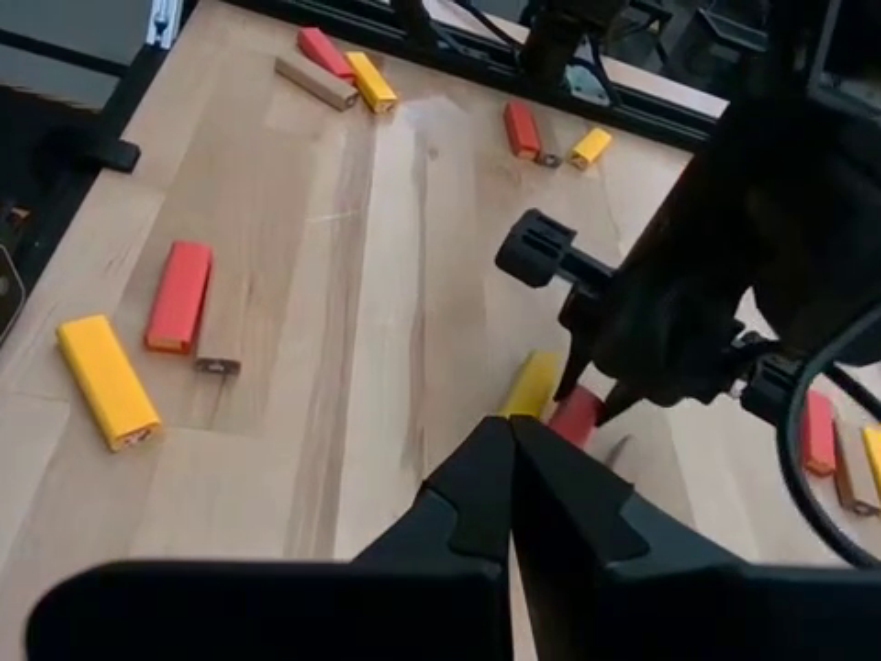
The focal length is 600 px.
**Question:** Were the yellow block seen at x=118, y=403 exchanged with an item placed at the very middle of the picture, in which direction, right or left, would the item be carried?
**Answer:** Left.

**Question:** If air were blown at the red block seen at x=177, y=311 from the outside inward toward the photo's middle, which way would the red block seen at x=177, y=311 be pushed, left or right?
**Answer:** Right.

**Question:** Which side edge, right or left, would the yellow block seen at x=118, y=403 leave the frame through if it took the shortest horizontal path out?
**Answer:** Left.

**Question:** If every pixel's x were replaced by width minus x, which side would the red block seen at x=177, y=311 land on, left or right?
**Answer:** Right.

